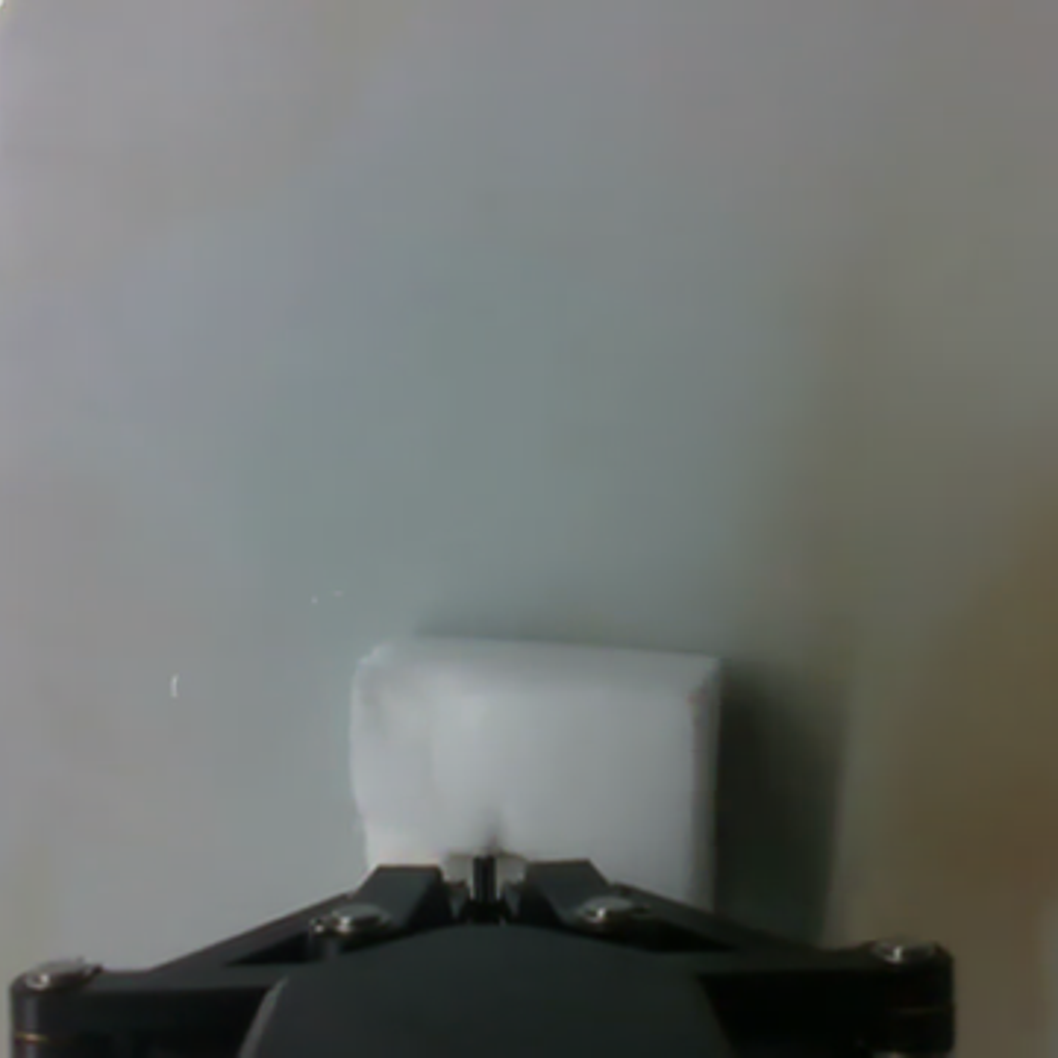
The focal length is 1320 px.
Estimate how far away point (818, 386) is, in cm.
26.3
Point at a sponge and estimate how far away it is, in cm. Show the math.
Pixel: (533, 745)
Endpoints: (351, 755), (712, 782)
Size in the image = sqrt((712 - 351)**2 + (782 - 755)**2) = 362 px
Real size ~ 6.9 cm
Depth = focal length * real size / size in the image = 1320 * 6.9 / 362 = 25.2 cm
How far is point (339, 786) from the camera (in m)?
0.280
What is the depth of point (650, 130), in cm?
27.1
